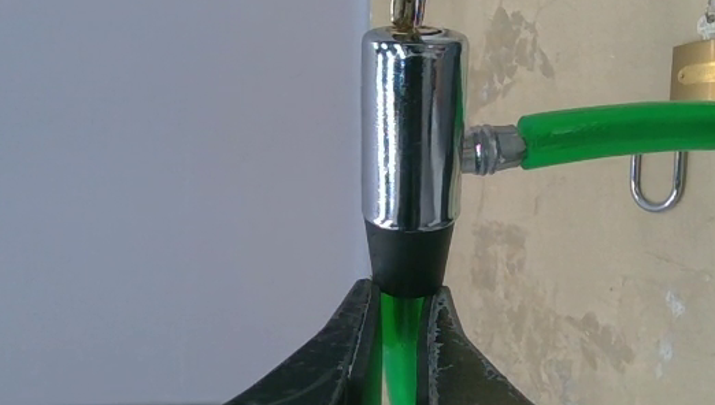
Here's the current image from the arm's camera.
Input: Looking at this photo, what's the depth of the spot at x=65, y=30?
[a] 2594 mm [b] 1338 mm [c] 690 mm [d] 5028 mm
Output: [c]
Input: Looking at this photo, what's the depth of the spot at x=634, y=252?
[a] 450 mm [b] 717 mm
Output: [a]
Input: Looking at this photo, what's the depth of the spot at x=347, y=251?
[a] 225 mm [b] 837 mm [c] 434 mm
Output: [b]
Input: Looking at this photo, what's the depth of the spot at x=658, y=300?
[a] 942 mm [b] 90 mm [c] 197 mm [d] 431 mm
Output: [d]
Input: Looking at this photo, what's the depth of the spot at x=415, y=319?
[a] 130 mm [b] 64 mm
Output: [a]
